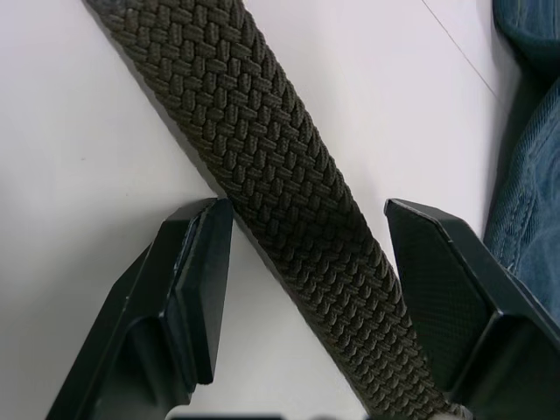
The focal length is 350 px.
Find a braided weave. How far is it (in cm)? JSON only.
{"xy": [201, 52], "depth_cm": 8.0}
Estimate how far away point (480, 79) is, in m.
0.159
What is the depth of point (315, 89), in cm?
10.3
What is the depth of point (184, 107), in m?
0.084
